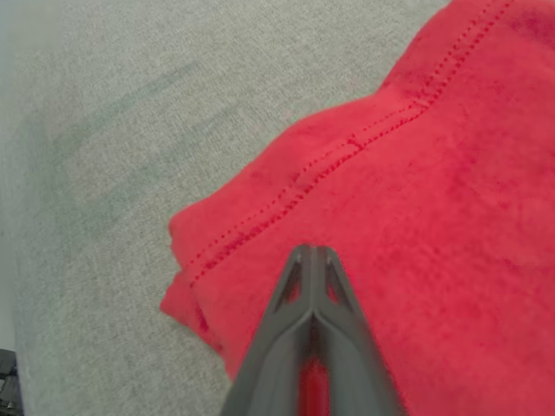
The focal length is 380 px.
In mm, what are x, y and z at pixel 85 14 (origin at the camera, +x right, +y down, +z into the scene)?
(-140, -142, 284)

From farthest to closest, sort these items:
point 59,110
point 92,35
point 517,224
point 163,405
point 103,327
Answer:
point 92,35 > point 59,110 > point 103,327 > point 163,405 > point 517,224

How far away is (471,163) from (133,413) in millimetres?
127

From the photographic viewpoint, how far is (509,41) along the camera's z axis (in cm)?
11.1

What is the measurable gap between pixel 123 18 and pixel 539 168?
10.67 inches

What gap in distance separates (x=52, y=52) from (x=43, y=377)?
0.224 m

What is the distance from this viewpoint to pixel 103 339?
13.3cm

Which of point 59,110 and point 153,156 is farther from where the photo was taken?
point 59,110

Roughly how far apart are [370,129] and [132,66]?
170mm

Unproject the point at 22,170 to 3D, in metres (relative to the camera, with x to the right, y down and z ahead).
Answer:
(-0.135, -0.020, 0.204)

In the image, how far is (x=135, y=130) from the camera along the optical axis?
0.633 ft

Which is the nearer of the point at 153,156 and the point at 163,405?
the point at 163,405

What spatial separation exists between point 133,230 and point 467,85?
0.133m

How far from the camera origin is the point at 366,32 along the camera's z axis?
0.200m

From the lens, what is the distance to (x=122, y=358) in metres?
0.126

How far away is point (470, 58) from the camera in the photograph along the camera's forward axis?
114mm

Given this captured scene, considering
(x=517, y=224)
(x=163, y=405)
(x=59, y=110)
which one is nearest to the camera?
(x=517, y=224)

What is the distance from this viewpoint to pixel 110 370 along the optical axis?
0.411 ft

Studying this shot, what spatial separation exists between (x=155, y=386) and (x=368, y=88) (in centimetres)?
14.8

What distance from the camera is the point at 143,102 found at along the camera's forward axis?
0.672 ft

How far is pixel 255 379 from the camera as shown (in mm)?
63

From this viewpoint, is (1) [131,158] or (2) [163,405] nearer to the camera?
(2) [163,405]

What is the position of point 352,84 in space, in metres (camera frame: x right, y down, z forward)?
(0.035, -0.058, 0.177)
